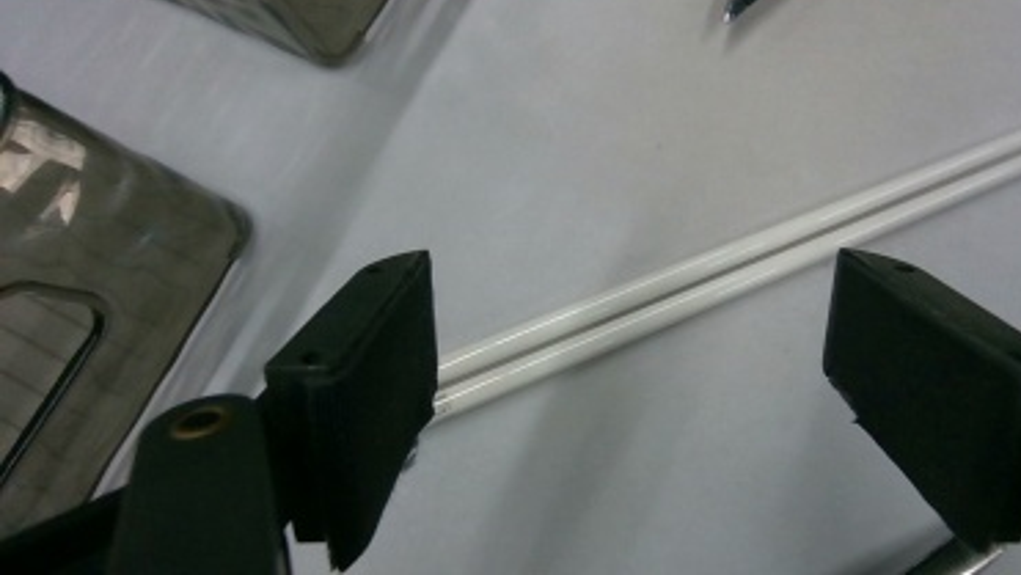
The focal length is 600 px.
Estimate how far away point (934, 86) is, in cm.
17.1
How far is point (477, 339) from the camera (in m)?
0.164
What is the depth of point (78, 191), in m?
0.120
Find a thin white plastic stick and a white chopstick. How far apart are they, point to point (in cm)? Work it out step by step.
Thin white plastic stick: at (711, 265), depth ≈ 16.4 cm
White chopstick: at (865, 215), depth ≈ 16.3 cm
Difference in the image plane ≈ 4.5 cm
Depth difference = 16.4 - 16.3 = 0.1 cm
Distance = √(difference in the image plane² + depth difference²) = √(4.5² + 0.1²) = 4.5 cm
